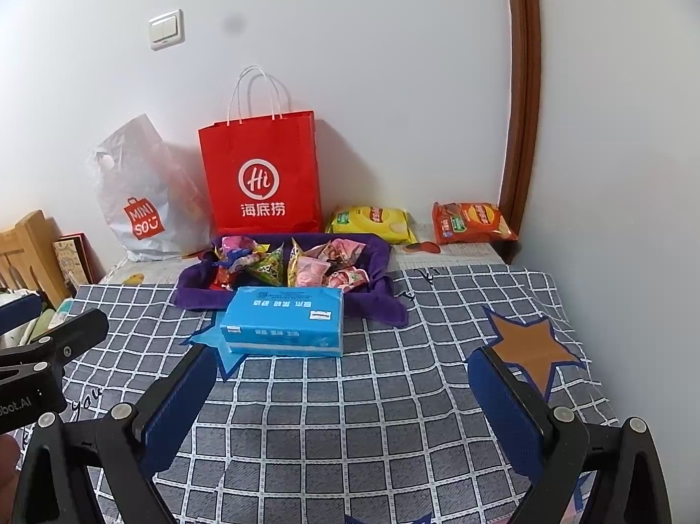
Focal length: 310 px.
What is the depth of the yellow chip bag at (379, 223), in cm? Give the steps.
True span ≈ 16.7 cm
Opposite edges: (334, 215), (410, 229)
Apparent span = √((410 − 334)² + (229 − 215)²) = 77 px
Distance from the camera = focal length × true span ÷ apparent span = 310 × 16.7 ÷ 77 = 67.2 cm
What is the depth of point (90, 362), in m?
0.344
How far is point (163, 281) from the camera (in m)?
0.545
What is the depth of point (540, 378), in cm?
31.4
